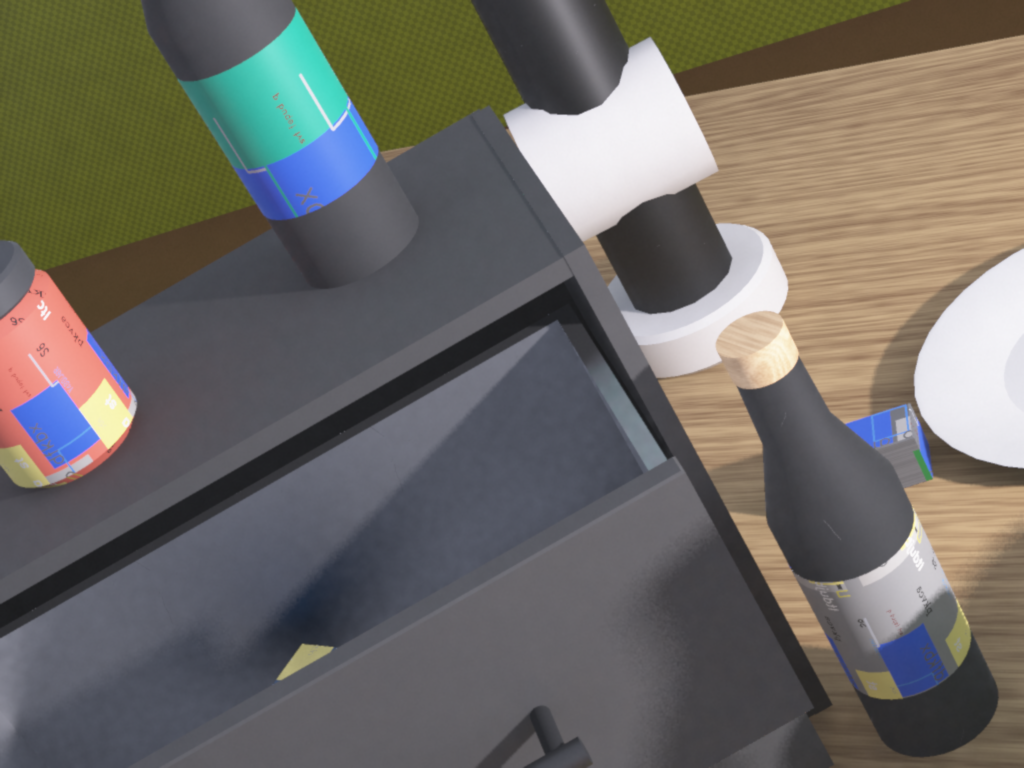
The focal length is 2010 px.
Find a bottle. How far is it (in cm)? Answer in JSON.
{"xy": [859, 553], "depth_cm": 85.8}
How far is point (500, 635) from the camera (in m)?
0.716
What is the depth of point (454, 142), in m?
0.978
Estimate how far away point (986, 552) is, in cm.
101.3
